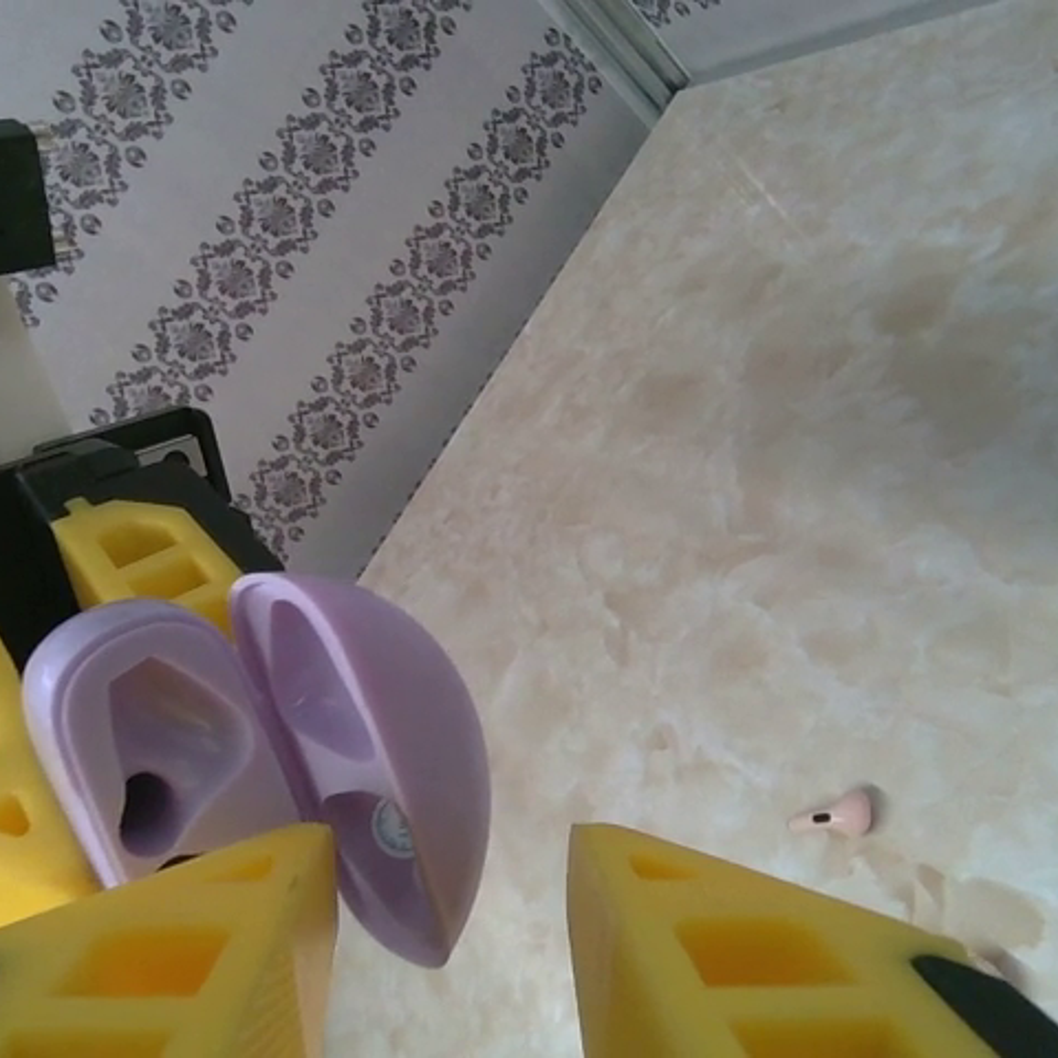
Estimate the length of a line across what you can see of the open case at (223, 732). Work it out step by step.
Actual size ≈ 5.0 cm
Edge pixels: (24, 682), (488, 800)
Size in pixels = sqrt((488 - 24)^2 + (800 - 682)^2) = 479 px
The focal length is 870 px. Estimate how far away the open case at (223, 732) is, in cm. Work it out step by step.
Depth = focal length * actual size / size in pixels = 870 * 5.0 / 479 = 9.1 cm
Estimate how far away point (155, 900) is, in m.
0.073
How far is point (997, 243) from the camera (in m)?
0.395
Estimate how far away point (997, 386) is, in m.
0.359
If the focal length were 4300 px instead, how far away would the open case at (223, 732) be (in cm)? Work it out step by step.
Depth = focal length * actual size / size in pixels = 4300 * 5.0 / 479 = 44.9 cm
